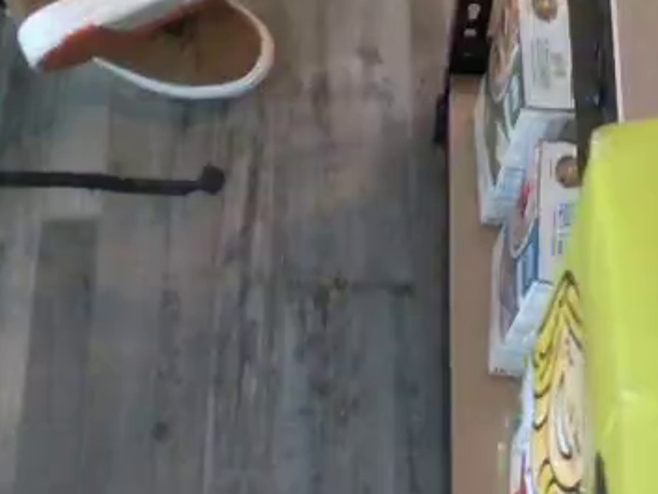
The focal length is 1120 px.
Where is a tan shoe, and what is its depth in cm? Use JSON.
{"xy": [213, 54], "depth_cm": 118.0}
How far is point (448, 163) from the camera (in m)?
1.16
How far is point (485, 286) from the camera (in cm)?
109.2
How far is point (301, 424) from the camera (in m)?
1.10
